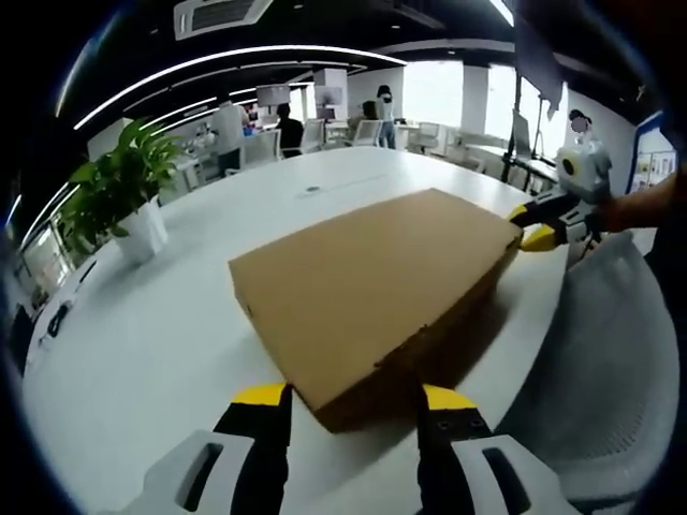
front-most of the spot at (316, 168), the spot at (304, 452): the spot at (304, 452)
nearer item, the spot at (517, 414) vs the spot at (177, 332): the spot at (517, 414)
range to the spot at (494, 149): 75 inches
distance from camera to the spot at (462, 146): 143 inches
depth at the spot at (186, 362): 8 inches
